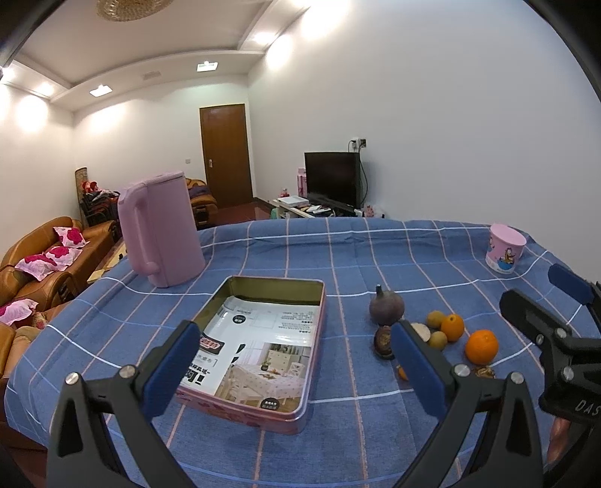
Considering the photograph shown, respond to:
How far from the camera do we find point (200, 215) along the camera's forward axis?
119.82 inches

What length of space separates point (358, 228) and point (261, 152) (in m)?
3.689

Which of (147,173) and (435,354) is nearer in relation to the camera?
(435,354)

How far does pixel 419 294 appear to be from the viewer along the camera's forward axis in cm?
33.5

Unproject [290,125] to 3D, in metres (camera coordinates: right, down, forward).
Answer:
(-0.040, -1.632, 2.527)

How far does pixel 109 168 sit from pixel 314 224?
14.377 feet

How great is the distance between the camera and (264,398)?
0.201m

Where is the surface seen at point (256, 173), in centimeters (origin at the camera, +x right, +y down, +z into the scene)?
(-71.2, -158.4, 414.0)

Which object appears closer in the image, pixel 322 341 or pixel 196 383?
pixel 196 383

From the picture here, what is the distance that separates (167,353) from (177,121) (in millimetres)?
4519

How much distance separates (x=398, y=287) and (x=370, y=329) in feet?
0.390

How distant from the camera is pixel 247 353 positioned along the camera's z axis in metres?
0.258

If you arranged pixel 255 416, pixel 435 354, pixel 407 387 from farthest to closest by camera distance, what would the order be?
pixel 407 387 → pixel 255 416 → pixel 435 354

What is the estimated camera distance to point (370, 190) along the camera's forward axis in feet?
5.512

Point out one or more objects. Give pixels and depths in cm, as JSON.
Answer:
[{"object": "open rectangular pink tin", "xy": [259, 349], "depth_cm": 26.4}]

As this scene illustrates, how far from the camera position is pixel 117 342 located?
0.255 metres

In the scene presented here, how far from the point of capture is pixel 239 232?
0.517m

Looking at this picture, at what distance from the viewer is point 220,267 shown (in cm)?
46.8
